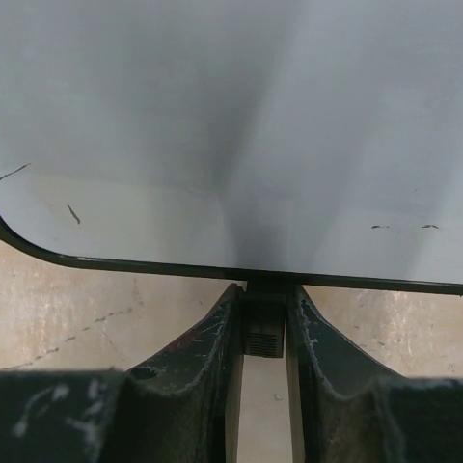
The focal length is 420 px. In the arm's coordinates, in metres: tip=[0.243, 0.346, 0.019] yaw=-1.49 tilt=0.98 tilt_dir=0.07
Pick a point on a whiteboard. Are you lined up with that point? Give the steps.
Whiteboard: pixel (409, 140)
Going straight down, the gripper lands at: (267, 291)
Offset right in the picture ≈ 0.028 m
Offset up in the picture ≈ 0.032 m
Picture right, in the arm's axes = (cos(yaw), sin(yaw)) = (cos(-1.49), sin(-1.49)) = (0.081, -0.997)
Picture up, in the arm's axes = (-sin(yaw), cos(yaw)) = (0.997, 0.081)
Move = offset right · picture right + offset up · picture up = 0.028 · (0.081, -0.997) + 0.032 · (0.997, 0.081) = (0.034, -0.025) m
New position = tip + move = (0.243, 0.346) + (0.034, -0.025) = (0.277, 0.321) m
Length of the move = √(0.034² + (-0.025)²) = 0.042 m
Lined up (within 0.02 m)? 0.042 ≥ 0.02, so no
